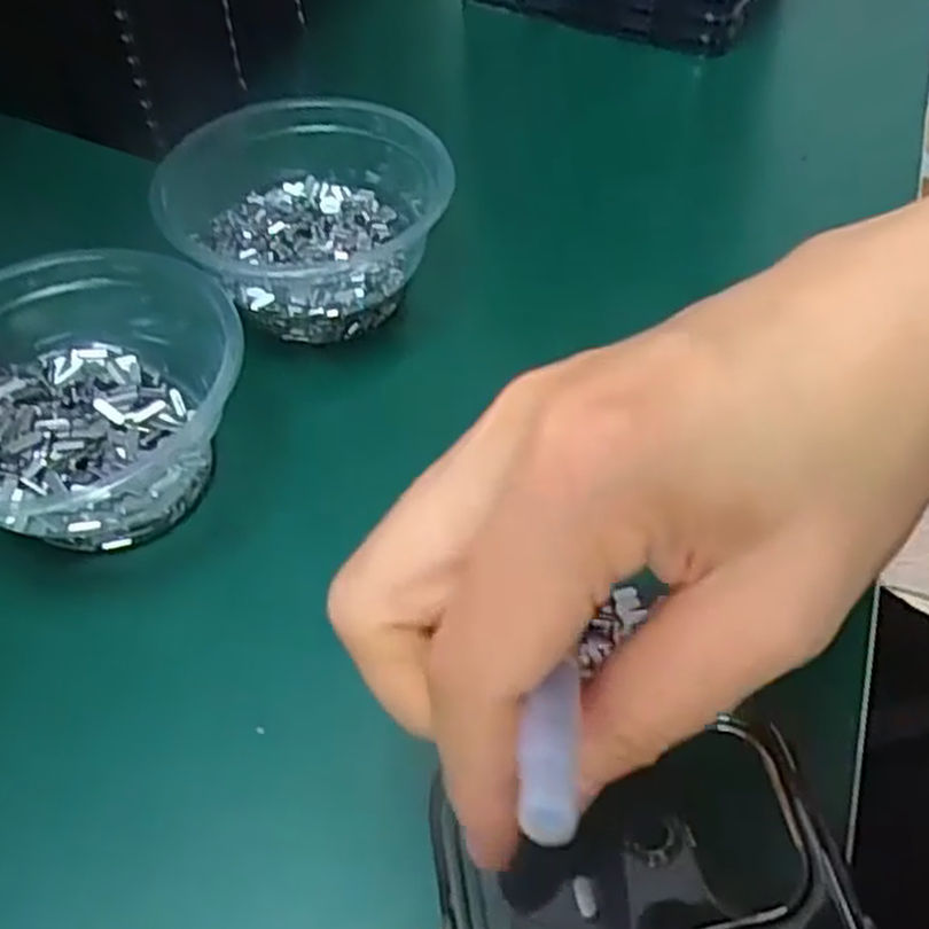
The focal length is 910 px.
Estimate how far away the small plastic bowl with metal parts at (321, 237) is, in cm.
36.9
